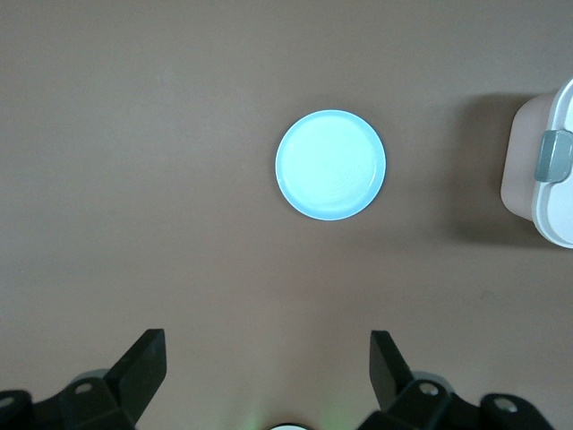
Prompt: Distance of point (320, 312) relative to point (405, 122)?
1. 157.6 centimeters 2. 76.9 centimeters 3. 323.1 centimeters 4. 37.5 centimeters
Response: 4.

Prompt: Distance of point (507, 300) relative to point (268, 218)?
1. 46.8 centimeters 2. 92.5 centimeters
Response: 1.

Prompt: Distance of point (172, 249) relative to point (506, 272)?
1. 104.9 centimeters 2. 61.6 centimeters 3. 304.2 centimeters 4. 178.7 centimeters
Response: 2.

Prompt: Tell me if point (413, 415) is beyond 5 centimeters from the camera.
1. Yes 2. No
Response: 1.

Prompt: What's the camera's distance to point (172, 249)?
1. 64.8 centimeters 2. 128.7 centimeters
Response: 1.

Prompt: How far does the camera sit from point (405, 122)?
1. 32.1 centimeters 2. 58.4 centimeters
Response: 2.

